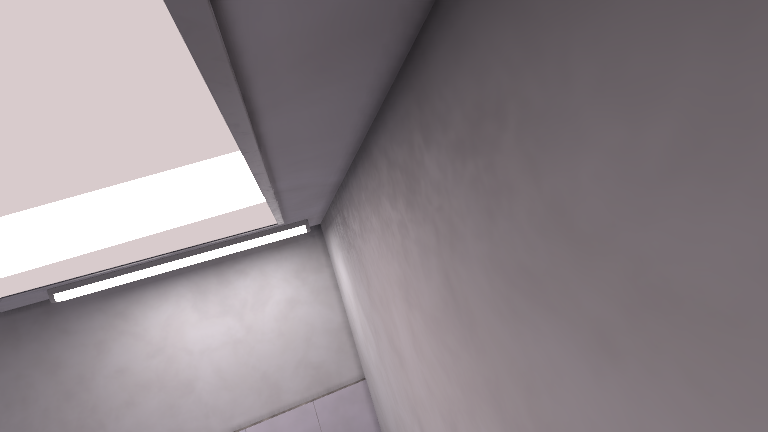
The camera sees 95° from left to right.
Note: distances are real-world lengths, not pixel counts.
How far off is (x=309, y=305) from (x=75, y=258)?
1392 mm

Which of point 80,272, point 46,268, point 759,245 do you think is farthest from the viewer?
point 80,272

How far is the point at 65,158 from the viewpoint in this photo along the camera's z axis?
0.445 meters

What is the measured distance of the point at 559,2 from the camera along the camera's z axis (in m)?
0.236

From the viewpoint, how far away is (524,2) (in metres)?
0.264

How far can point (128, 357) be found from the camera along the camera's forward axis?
202.6cm

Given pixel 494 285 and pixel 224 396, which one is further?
pixel 224 396

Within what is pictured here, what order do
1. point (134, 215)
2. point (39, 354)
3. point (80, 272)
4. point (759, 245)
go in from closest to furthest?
point (759, 245), point (134, 215), point (80, 272), point (39, 354)

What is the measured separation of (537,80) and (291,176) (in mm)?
740

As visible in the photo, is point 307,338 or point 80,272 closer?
point 80,272

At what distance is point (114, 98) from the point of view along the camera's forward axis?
35.5 centimetres

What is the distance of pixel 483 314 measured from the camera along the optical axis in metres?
0.465

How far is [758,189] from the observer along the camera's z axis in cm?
16.5

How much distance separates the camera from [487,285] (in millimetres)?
434

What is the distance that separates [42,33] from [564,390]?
0.531m

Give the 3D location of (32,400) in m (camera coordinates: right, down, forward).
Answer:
(-1.899, 0.997, 1.897)

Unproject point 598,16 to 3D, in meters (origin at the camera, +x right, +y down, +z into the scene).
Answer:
(0.131, -0.122, 0.214)

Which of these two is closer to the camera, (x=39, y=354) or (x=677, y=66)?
(x=677, y=66)

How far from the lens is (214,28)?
0.293 m

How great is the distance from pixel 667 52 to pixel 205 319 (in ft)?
7.964

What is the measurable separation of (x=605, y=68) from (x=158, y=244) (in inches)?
55.32

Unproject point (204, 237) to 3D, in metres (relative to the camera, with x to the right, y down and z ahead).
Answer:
(-0.716, 0.086, 1.401)

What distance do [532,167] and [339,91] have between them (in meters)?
0.322
